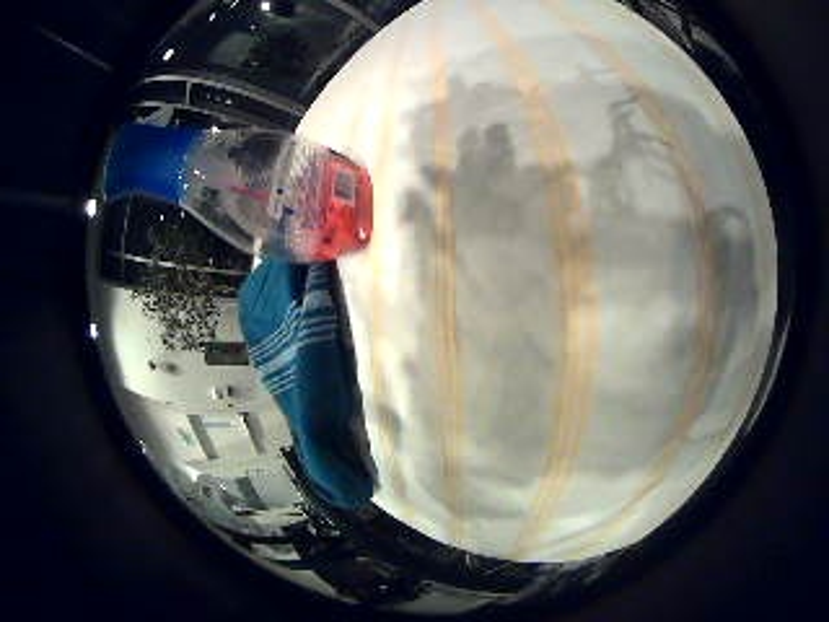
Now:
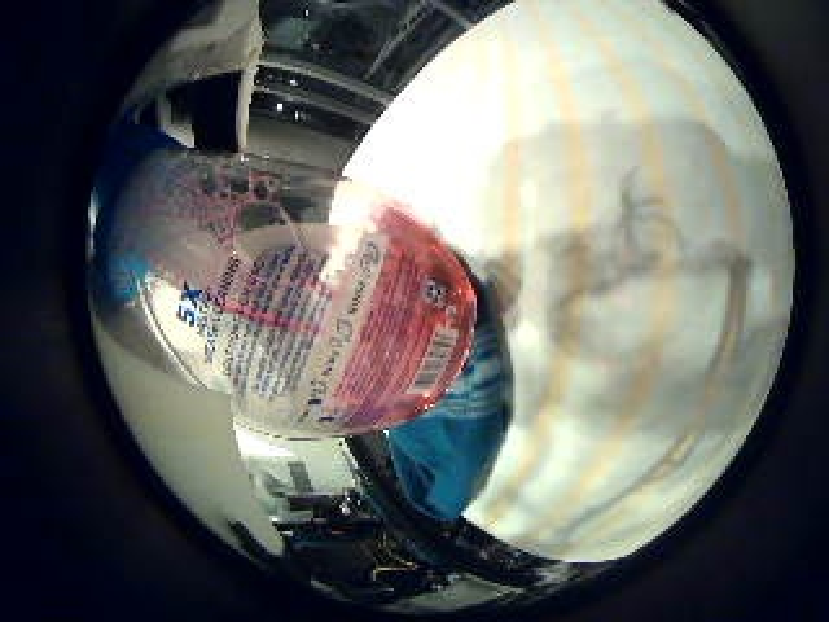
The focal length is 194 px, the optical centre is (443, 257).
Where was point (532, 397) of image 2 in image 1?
[359, 332]
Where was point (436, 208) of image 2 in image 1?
hidden
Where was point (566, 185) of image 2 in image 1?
[375, 139]
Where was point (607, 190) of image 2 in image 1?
[398, 129]
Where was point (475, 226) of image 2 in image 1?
hidden
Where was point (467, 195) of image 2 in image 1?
hidden
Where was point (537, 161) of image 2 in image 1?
[364, 131]
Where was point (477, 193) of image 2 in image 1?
hidden
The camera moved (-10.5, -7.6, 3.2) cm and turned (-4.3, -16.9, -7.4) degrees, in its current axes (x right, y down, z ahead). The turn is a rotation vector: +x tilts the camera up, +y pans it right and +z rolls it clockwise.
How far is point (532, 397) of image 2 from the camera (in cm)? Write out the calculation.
In image 1: (359, 332)
Lens distortion: too large to triangulate
Estimated depth ~ 13.3 cm
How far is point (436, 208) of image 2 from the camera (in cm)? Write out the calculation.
In image 1: hidden, so can't triangulate
Estimated depth ~ 27.5 cm
